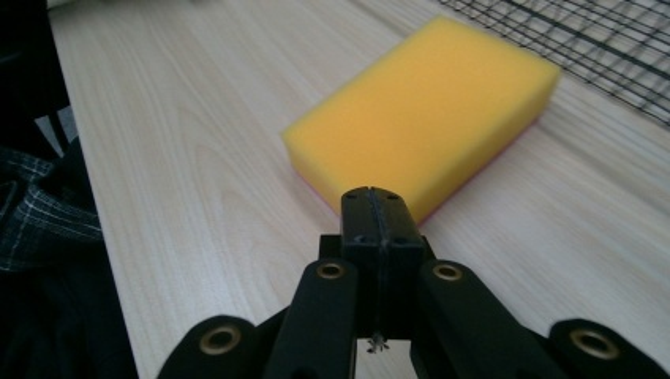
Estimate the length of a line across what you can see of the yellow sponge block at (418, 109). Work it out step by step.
Actual size: about 7.0 cm
Edge pixels: (377, 62), (474, 172)
Size in pixels = sqrt((474 - 377)^2 + (172 - 62)^2) = 147 px
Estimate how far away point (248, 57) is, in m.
0.243
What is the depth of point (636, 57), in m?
0.176
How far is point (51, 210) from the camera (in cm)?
23.2
